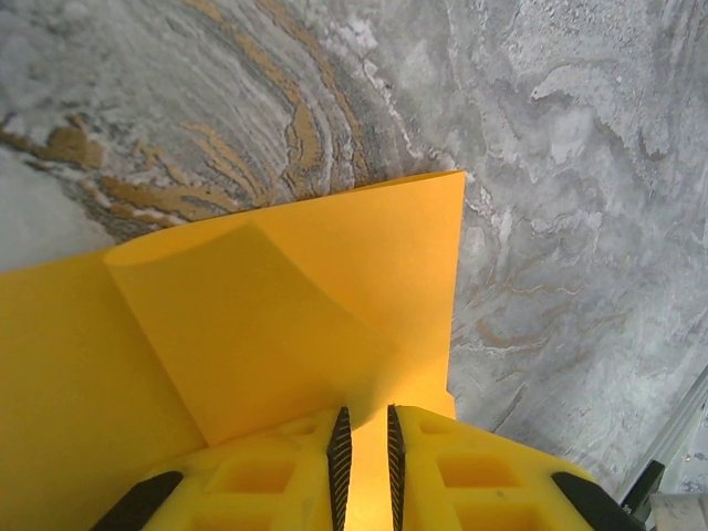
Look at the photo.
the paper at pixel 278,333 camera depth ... 7.4 cm.
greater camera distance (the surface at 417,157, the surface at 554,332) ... The surface at 554,332.
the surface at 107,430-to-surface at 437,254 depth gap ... 3.6 cm.
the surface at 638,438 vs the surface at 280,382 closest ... The surface at 280,382.
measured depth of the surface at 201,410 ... 6.9 cm.
